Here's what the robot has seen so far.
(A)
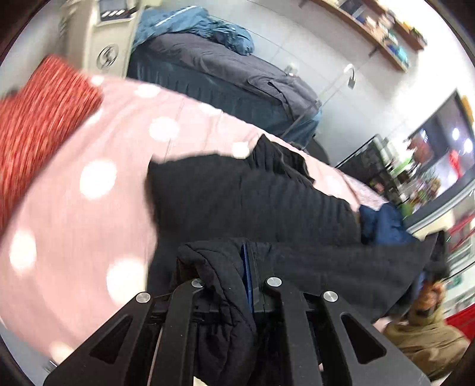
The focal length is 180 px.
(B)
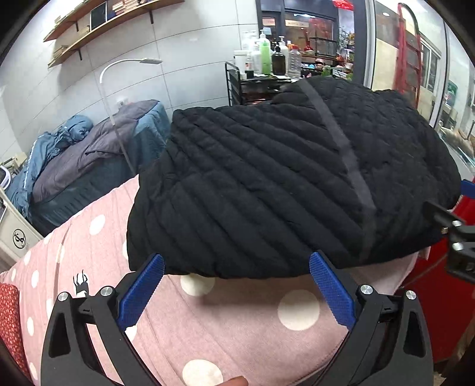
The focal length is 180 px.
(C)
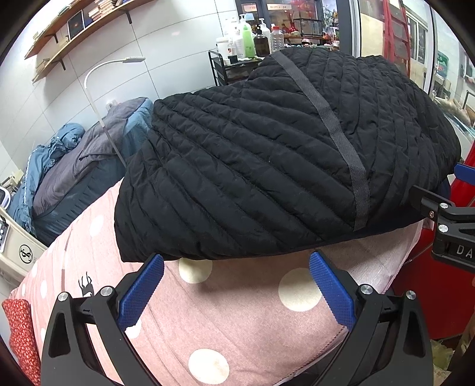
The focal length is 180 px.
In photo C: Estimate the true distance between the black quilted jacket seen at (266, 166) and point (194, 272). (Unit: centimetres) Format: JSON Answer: {"result_cm": 24.8}
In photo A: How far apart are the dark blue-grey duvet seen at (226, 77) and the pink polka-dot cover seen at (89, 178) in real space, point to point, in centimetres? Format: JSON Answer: {"result_cm": 95.3}
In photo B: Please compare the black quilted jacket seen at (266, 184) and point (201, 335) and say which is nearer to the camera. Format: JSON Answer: {"result": "black quilted jacket seen at (266, 184)"}
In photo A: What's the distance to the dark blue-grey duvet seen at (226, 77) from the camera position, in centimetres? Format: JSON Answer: {"result_cm": 88.1}
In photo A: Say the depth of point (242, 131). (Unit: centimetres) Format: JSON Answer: {"result_cm": 50.8}
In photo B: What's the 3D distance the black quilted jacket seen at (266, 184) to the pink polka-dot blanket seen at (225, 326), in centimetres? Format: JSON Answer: {"result_cm": 24.2}
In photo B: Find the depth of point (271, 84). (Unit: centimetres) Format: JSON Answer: {"result_cm": 79.7}
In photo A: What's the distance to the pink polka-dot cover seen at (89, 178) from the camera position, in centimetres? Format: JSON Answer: {"result_cm": 23.5}
